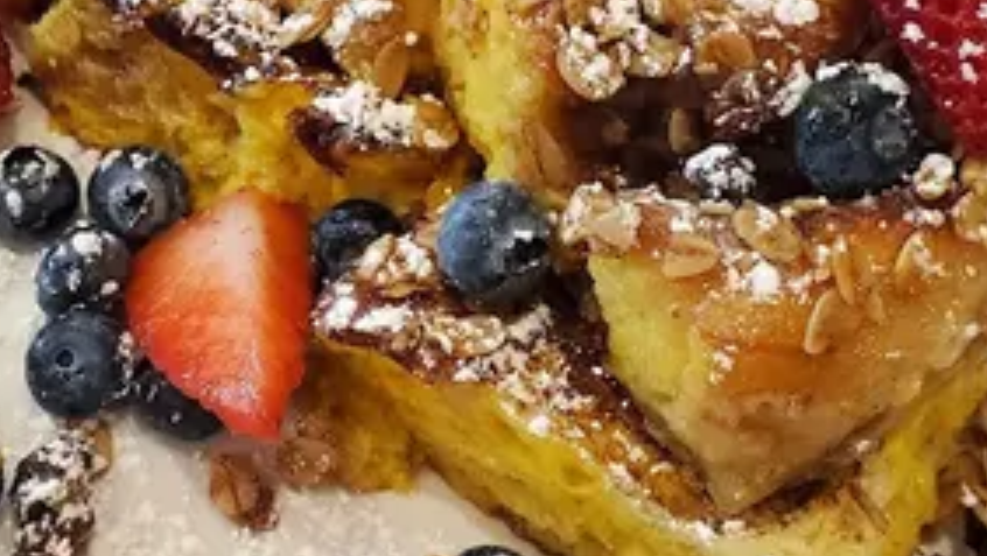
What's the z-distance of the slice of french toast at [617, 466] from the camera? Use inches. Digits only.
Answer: 11.2
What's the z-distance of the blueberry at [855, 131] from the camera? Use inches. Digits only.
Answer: 11.0
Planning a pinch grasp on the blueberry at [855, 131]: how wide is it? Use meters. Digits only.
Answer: 0.015
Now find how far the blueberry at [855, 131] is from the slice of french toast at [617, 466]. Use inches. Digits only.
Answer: 1.7
